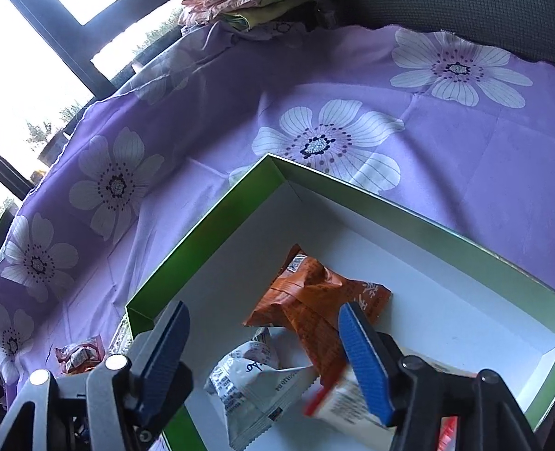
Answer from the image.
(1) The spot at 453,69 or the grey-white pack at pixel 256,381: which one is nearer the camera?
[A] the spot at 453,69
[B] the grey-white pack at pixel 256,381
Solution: B
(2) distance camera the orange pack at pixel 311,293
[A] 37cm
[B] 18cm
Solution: B
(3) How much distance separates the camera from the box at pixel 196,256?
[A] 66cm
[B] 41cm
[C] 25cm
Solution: C
